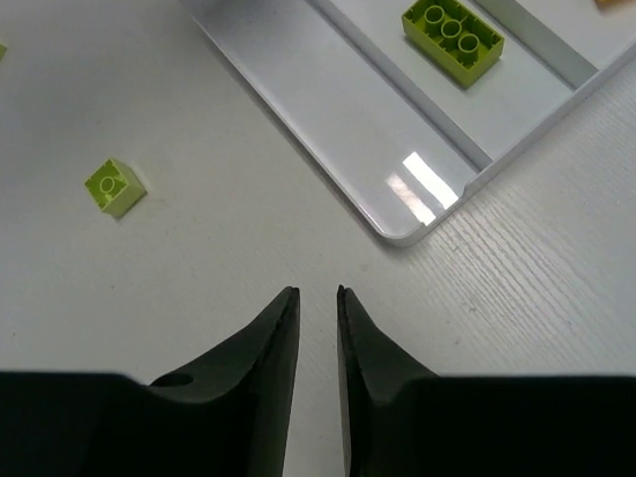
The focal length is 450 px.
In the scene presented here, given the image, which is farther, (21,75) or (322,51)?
(21,75)

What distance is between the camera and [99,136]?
0.39 metres

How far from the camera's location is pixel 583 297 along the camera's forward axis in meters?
0.27

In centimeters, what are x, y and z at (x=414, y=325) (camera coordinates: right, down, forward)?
(6.4, 5.7, 29.4)

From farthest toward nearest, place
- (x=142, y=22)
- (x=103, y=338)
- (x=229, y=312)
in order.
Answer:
(x=142, y=22), (x=103, y=338), (x=229, y=312)

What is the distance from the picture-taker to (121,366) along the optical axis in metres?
0.35

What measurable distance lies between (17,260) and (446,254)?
0.36 m

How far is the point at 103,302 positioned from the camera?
0.36 metres

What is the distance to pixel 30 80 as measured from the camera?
428 millimetres

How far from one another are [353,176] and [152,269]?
0.17 metres

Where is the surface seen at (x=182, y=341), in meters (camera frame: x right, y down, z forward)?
(-0.100, 0.077, 0.339)

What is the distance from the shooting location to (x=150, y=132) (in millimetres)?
380

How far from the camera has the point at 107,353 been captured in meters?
0.36

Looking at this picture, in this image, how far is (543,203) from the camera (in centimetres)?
28.4

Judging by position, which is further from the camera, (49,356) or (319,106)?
(49,356)

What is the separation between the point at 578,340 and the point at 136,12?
0.43m

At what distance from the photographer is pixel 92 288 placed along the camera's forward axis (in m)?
0.37

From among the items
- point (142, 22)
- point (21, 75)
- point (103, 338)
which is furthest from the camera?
point (21, 75)

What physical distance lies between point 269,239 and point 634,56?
271mm

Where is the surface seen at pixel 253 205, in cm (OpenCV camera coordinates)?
(-4.8, -2.5, 34.2)

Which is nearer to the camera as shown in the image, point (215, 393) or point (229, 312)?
point (215, 393)

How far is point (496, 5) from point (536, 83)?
60 mm

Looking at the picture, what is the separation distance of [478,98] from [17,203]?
39.3cm
